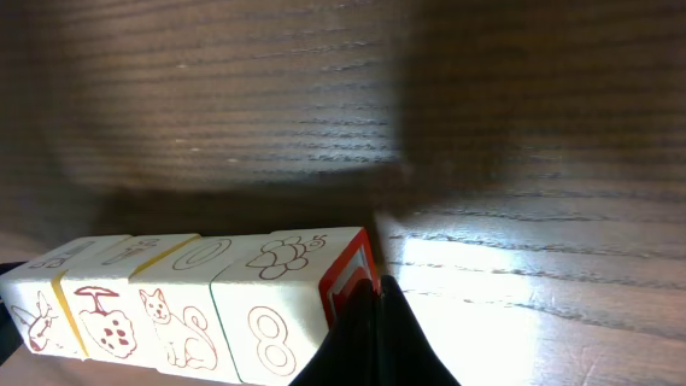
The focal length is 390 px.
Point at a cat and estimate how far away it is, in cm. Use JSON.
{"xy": [182, 335], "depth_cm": 10.2}
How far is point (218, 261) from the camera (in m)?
0.105
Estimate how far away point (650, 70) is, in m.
0.085
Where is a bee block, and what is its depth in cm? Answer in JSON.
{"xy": [281, 291], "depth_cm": 8.8}
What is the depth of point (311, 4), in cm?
10.1
